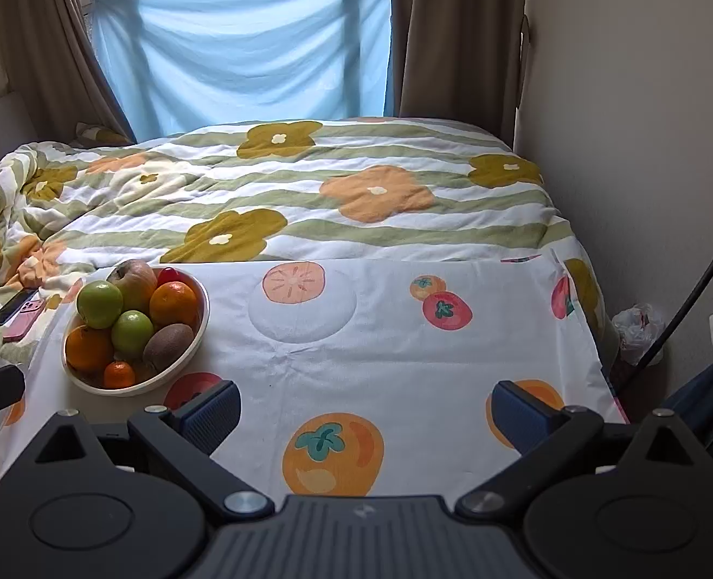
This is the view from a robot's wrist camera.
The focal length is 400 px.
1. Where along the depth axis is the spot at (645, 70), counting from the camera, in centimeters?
about 67.2 centimetres
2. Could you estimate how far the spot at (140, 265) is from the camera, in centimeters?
about 44.5 centimetres
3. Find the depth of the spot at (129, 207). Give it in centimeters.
about 102.1 centimetres
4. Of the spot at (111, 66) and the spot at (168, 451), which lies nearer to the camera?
the spot at (168, 451)
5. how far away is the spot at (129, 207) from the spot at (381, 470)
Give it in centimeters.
about 104.4 centimetres
